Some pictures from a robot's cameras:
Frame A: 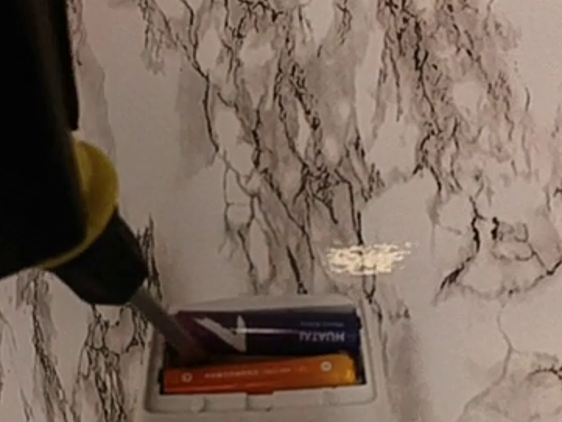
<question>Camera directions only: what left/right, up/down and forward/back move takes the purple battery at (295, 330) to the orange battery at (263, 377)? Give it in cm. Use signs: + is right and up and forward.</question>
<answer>[-0.7, -0.9, -0.7]</answer>
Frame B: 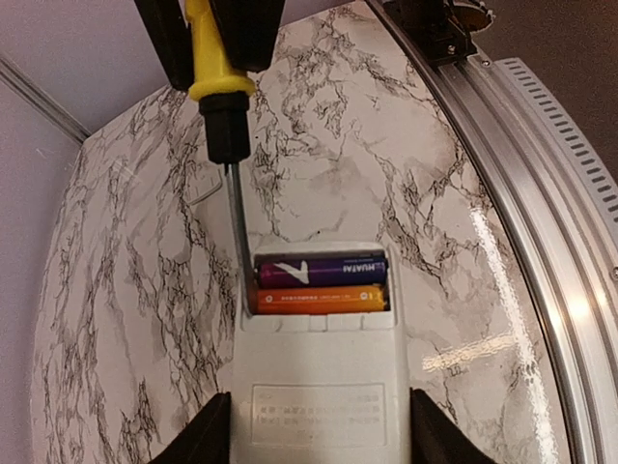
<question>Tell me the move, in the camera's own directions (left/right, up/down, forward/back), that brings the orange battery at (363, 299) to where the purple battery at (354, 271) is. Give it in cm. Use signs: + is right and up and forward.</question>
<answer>[-0.2, +0.8, +0.6]</answer>
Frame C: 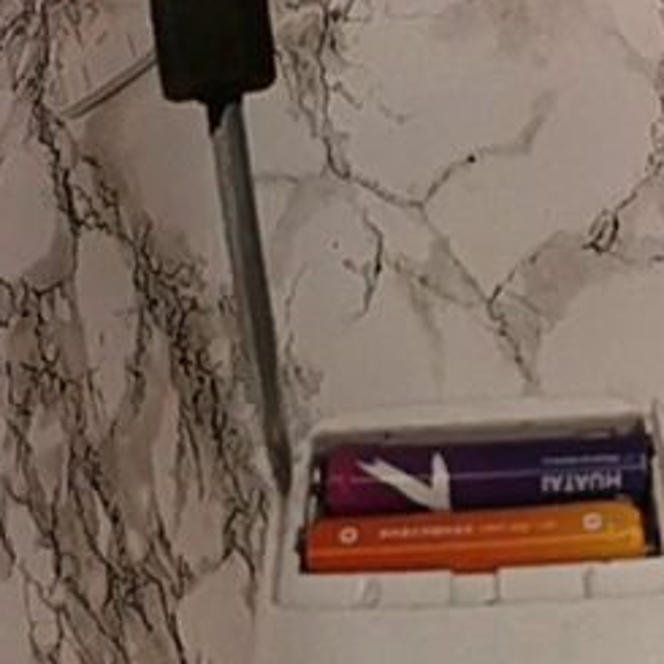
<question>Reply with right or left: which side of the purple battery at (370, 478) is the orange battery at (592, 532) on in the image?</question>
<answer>right</answer>
